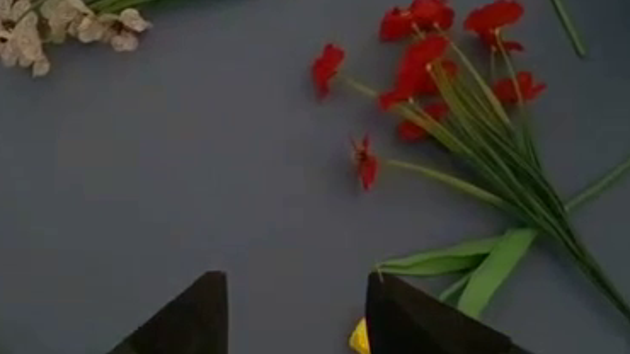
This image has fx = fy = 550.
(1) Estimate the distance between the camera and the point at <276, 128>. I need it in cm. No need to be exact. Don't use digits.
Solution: Thirty-six centimetres.
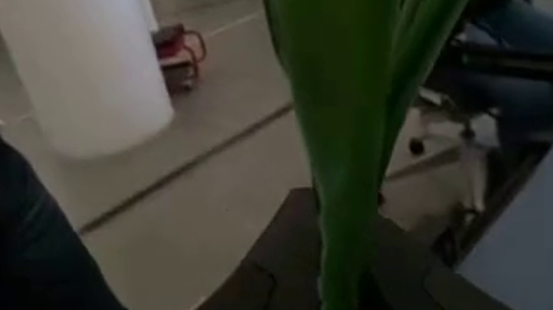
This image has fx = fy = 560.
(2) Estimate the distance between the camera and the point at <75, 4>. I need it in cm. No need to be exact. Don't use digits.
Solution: Two hundred forty centimetres.
